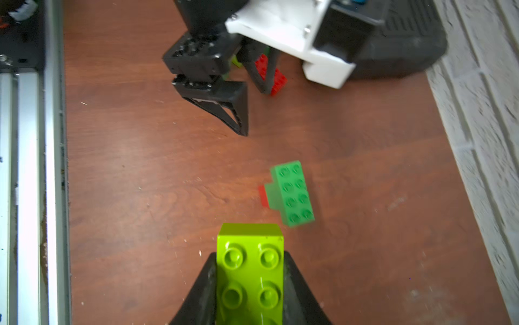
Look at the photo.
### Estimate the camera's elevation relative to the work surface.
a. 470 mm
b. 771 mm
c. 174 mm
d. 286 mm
d

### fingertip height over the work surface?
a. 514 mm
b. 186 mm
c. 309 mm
b

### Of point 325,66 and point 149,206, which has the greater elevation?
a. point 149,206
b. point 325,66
b

